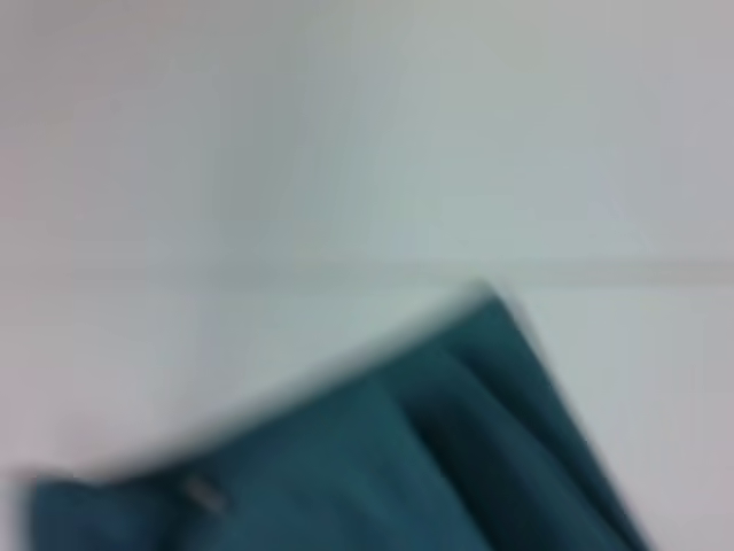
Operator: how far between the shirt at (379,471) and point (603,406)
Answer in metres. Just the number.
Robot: 0.119
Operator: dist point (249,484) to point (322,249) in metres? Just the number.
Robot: 0.154
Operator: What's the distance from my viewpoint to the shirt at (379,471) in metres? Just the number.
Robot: 0.365
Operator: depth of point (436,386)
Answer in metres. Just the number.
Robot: 0.377
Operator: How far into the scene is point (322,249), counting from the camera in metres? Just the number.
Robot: 0.456
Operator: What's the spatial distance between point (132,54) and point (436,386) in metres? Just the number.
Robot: 0.455
